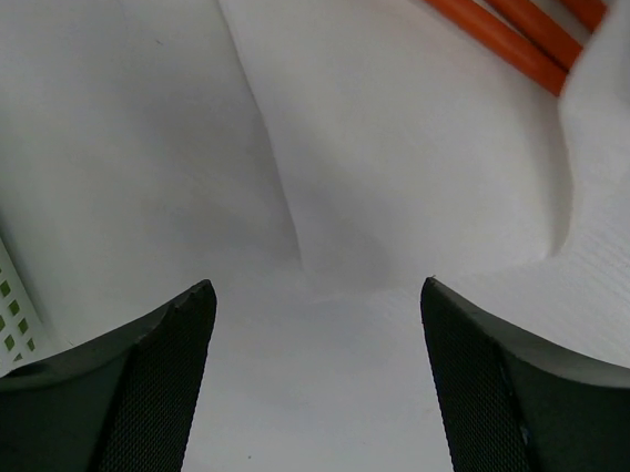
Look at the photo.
Question: how far away is the handles @ (483, 23) from the napkin @ (405, 145)
(Unit: cm)
Answer: ~4.9cm

Question: checking depth order, the handles @ (483, 23) or the point at (176, 134) nearer the camera?
Answer: the handles @ (483, 23)

Question: what is distance of the napkin @ (405, 145) to the camera
(Unit: cm)
Answer: ~16.9cm

Question: Would the point at (325, 407) be more than 29cm from the camera in this shot? Answer yes or no.
Answer: no

Question: The point at (263, 431) to the point at (176, 134), how far in cm?
Answer: ~16.6cm

